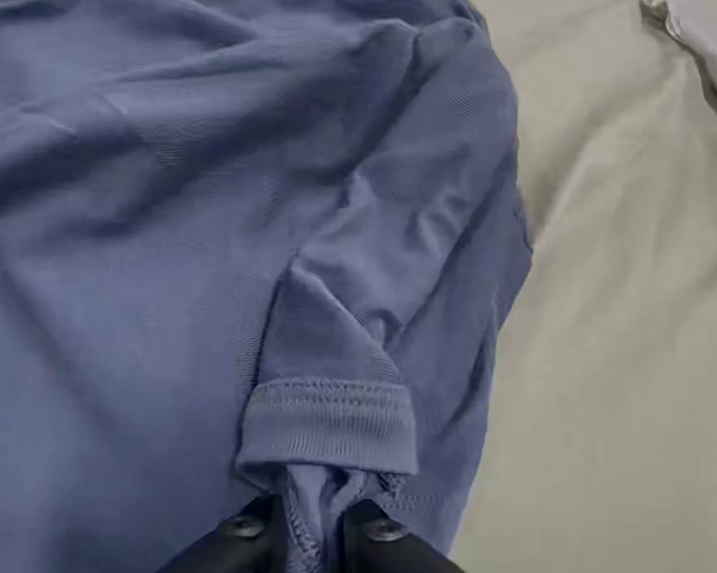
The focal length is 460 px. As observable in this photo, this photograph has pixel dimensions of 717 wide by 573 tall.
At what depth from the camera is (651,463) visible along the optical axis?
0.442 ft

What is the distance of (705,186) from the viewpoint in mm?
203

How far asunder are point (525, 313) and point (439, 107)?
2.84 inches

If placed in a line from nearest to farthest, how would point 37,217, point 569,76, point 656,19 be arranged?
point 37,217 < point 569,76 < point 656,19

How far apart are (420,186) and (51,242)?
109 millimetres

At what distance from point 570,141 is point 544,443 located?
0.425 feet

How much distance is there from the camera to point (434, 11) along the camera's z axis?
6.67 inches

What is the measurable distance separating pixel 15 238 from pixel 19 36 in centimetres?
10.0

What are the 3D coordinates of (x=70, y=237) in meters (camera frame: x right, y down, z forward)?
(-0.083, -0.015, 0.116)

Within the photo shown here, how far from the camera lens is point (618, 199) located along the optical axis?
17.8cm

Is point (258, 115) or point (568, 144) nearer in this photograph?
point (258, 115)

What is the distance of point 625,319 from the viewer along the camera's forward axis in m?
0.153

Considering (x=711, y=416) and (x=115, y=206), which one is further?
(x=711, y=416)

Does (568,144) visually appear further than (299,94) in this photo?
Yes

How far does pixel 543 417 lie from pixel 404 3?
16.5 centimetres

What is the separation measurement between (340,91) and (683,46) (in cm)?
34.2

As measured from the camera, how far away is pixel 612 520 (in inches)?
4.99

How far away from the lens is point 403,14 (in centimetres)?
17.0

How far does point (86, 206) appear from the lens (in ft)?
0.389

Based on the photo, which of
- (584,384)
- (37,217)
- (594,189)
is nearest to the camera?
(37,217)

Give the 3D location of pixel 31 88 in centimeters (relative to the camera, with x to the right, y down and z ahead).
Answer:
(-11.5, -7.3, 12.9)

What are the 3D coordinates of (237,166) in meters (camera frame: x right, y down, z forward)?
(-0.036, -0.036, 0.133)

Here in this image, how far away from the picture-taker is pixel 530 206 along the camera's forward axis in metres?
0.166
